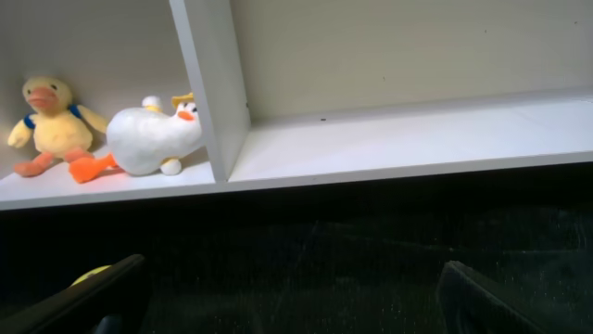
Depth of the spot at pixel <549, 113> from the viewer? A rough figure will do. Use a full sentence. In this image, the depth of the spot at pixel <549, 113> is roughly 38 centimeters.
quick check: the spot at pixel <300, 28> or the spot at pixel <525, 231> closer to cam? Use a full sentence. Between the spot at pixel <525, 231> and the spot at pixel <300, 28>, the nearer to the camera turns out to be the spot at pixel <525, 231>.
Checking: how far is the spot at pixel <525, 231> from the spot at pixel <372, 209>? A rough figure will do. Use a full sentence. The Euclidean distance from the spot at pixel <525, 231> to the spot at pixel <372, 209> measures 17 centimeters.
depth from camera for the spot at pixel <326, 22>
A rough figure will do. Use a full sentence. Seen from the camera, the spot at pixel <326, 22> lies at a depth of 41 centimeters.
